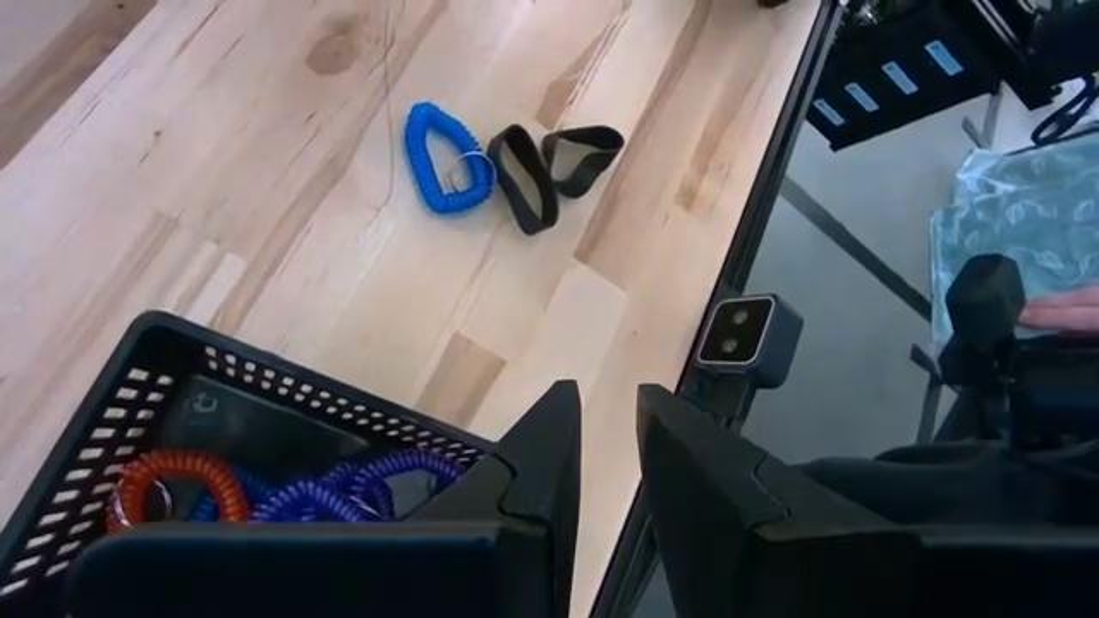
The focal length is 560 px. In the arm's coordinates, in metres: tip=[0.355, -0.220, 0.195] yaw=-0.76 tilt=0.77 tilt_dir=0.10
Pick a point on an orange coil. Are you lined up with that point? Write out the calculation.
Orange coil: pixel (158, 464)
Going straight down, the gripper lands at: (410, 420)
Gap right in the picture ≈ -0.080 m
Gap up in the picture ≈ -0.016 m
Picture right, in the arm's axes = (cos(yaw), sin(yaw)) = (cos(-0.76), sin(-0.76)) = (0.725, -0.689)
Picture up, in the arm's axes = (-sin(yaw), cos(yaw)) = (0.689, 0.725)
Move = gap right × picture right + gap up × picture up = -0.080 × (0.725, -0.689) + (-0.016) × (0.689, 0.725) = (-0.069, 0.044) m
New position = tip + move = (0.355, -0.220) + (-0.069, 0.044) = (0.286, -0.176) m
Length of the move = √((-0.069)² + 0.044²) = 0.082 m
Lined up (within 0.02 m)? 0.082 ≥ 0.02, so no
